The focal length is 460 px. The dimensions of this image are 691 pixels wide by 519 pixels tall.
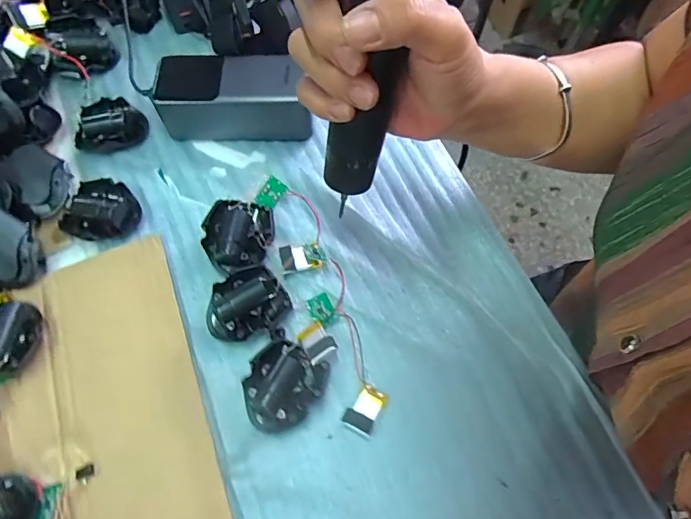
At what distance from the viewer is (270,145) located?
40.7cm

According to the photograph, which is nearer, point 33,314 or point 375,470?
point 375,470

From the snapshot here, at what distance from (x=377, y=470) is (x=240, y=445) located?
0.093m

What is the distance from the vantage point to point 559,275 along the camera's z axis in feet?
1.678

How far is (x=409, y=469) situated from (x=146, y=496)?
17.1 centimetres

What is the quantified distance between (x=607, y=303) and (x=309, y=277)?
0.202 metres

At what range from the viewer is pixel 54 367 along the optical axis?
0.322 metres

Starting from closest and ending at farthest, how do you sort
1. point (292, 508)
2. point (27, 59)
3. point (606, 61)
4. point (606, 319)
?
point (606, 319) → point (292, 508) → point (606, 61) → point (27, 59)

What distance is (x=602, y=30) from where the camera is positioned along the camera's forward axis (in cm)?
127.3

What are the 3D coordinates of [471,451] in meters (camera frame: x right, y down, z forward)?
(0.085, 0.129, 0.306)

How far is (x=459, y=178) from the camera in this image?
15.52 inches

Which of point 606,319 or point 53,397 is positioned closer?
point 606,319

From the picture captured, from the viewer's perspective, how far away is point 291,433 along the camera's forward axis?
0.307 meters

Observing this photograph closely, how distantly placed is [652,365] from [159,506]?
0.296m

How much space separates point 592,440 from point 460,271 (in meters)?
0.143

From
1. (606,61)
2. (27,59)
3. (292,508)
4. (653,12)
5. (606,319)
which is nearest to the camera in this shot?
(606,319)

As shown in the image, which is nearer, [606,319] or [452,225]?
[606,319]

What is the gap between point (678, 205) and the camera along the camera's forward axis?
0.728ft

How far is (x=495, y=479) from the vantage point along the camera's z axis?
0.976 ft

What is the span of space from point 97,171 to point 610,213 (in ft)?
1.296

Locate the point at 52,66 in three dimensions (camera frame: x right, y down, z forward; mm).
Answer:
(-273, -180, 425)

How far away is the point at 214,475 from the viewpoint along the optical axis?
307mm

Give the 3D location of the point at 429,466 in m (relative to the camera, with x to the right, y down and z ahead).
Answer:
(0.056, 0.137, 0.304)
